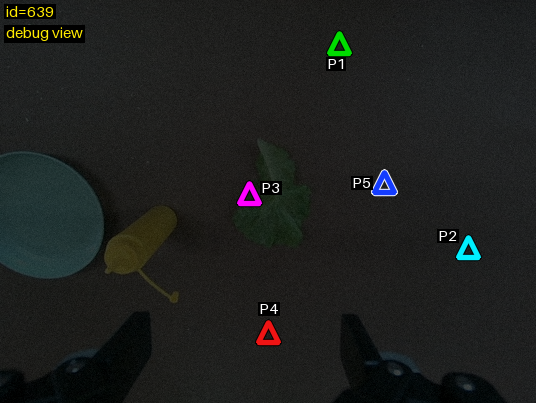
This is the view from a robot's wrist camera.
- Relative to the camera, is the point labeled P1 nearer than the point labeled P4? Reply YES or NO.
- YES
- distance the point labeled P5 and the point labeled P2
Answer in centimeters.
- around 18.5 cm
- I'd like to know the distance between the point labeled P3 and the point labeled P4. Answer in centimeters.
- around 25.5 cm
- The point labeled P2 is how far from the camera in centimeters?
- around 52.6 cm
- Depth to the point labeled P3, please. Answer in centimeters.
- around 49.1 cm
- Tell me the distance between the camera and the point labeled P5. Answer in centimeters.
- around 49.4 cm
